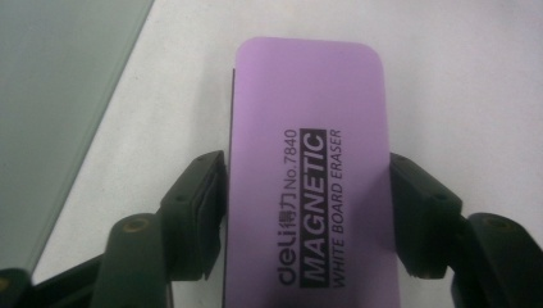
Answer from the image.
How much distance separates the camera from point (87,144)? Reply in plain English.
=> I'd estimate 4.3 inches.
Which is the closer of the two, point (338,263) or point (35,293)? Reply in plain English.
=> Should be point (35,293).
Could you figure out which of point (145,12) and point (264,145) is farther away? Reply in plain English.
=> The more distant is point (145,12).
What's the straight distance from point (35,293) over to point (87,144)? Reply in plain English.
=> Close to 2.6 inches.
How far from the camera would you say point (437,125) is? Reply in plain English.
=> Maybe 5.0 inches.
Tell me the distance between the camera and point (387,58). Reply in plain English.
=> It's about 5.1 inches away.
